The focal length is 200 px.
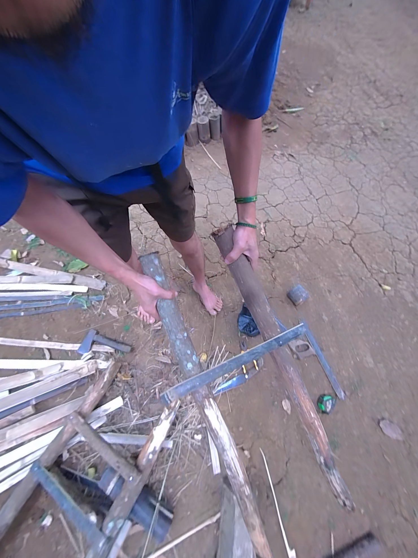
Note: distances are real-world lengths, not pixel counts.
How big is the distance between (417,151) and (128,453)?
113.12 inches

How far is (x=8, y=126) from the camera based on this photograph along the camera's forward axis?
200 millimetres

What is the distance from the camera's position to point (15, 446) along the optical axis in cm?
90.2

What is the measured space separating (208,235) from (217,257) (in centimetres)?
17.0

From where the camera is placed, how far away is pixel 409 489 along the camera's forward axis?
2.825 ft

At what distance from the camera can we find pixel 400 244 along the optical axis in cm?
133.5

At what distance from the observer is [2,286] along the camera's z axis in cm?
122.1

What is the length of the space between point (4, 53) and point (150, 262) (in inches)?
14.25

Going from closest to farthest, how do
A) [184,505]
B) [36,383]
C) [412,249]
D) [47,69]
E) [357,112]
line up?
[47,69] → [184,505] → [36,383] → [412,249] → [357,112]

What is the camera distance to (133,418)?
95.3 centimetres

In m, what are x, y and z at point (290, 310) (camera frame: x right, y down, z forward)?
(0.469, 0.181, 1.163)

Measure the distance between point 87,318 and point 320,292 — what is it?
135.1 centimetres

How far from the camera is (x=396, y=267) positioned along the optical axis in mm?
1274

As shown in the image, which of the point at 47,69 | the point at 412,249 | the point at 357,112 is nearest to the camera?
the point at 47,69

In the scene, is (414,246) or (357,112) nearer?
(414,246)

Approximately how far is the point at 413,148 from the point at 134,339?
2605 millimetres

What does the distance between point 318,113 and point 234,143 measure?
2132 millimetres

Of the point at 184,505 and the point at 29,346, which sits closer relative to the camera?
the point at 184,505

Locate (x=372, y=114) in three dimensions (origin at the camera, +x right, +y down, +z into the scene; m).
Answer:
(1.506, -1.517, 1.859)

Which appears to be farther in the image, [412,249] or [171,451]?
[412,249]

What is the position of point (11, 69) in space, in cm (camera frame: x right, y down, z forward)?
(-15.6, -16.5, 16.0)

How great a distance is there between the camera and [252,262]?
0.54 metres

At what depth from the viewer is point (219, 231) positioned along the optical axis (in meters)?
0.51
